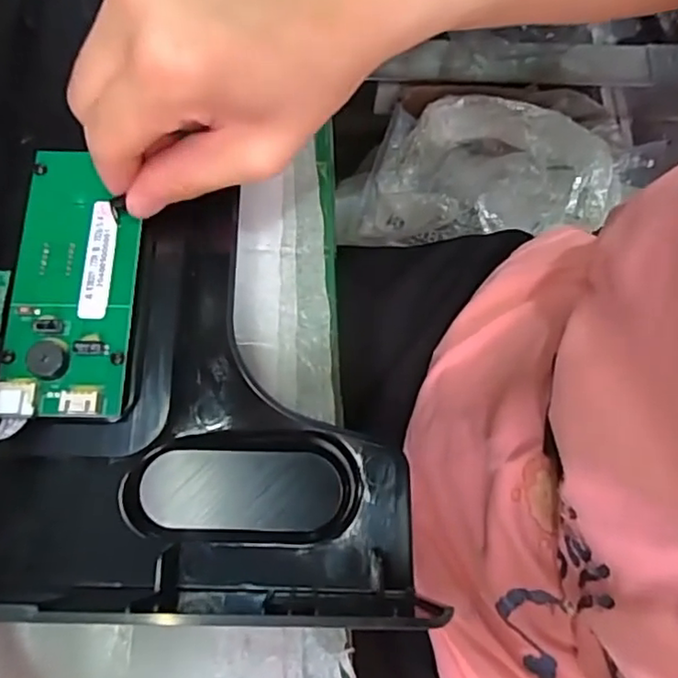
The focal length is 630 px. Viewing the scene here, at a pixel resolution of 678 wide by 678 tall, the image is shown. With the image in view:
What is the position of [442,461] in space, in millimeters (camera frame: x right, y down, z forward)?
(58, 69, 361)

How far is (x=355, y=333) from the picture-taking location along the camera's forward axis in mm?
427

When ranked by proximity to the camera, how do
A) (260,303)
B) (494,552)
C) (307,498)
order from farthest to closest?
1. (494,552)
2. (260,303)
3. (307,498)

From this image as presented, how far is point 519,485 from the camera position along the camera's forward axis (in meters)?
0.320

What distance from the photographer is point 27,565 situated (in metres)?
0.194

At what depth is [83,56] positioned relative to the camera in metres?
0.200

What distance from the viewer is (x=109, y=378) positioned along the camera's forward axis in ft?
0.739

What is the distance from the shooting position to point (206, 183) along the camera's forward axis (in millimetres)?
224

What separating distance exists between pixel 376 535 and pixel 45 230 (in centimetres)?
17.1

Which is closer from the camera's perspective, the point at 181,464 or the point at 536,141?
the point at 181,464

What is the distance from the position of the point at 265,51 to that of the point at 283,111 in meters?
0.019

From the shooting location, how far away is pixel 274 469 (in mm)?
226

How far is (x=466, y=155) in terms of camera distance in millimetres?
934

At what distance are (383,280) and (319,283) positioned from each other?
191 mm

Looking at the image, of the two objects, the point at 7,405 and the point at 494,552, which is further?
the point at 494,552

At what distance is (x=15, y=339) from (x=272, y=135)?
0.121m

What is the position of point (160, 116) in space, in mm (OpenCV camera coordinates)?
(-54, -68, 187)

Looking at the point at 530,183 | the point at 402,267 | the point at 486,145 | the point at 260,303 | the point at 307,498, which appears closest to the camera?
the point at 307,498

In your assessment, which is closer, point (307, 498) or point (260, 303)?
point (307, 498)

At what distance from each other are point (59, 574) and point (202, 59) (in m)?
0.162

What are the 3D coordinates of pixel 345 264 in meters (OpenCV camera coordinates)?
(0.004, -0.053, 0.452)

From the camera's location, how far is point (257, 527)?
21.9cm

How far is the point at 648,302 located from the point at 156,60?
213mm
